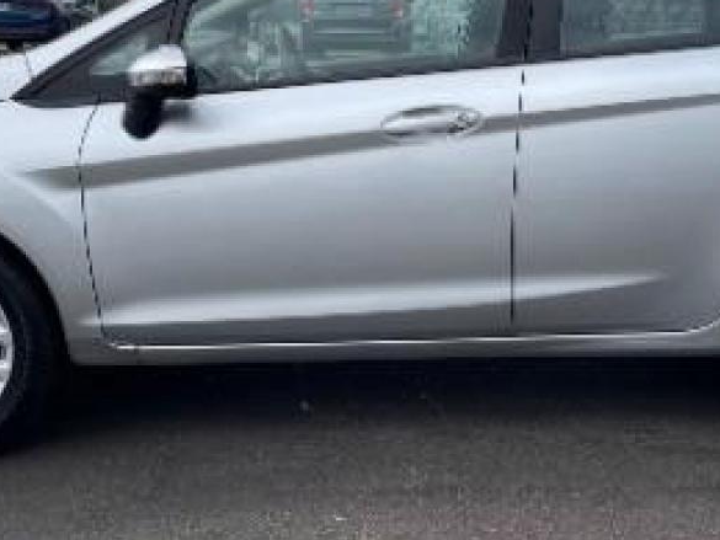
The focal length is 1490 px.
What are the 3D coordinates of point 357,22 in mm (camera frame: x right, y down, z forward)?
(-7, -761, 4564)

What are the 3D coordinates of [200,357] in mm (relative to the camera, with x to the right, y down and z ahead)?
(-492, 269, 4654)

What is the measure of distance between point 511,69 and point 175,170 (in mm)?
1055

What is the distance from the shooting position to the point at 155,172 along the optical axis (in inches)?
176

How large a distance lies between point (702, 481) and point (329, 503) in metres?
1.09

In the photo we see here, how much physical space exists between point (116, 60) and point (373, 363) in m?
1.70

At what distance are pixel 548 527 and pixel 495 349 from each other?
0.80 meters

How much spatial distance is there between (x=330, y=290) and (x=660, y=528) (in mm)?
1230

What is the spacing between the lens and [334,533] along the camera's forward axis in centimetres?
402

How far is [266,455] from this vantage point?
15.3 feet

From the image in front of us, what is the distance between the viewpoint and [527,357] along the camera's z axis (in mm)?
4700

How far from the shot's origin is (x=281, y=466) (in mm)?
4555

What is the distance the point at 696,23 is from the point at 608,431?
1.34 metres

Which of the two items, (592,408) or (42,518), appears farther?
(592,408)

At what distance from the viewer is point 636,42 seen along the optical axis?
4.53 meters

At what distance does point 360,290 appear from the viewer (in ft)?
14.9

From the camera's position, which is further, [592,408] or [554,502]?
[592,408]

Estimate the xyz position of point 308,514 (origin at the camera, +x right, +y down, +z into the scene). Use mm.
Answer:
(-141, 676, 4157)

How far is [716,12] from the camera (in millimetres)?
4560

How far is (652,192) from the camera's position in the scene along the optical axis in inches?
176
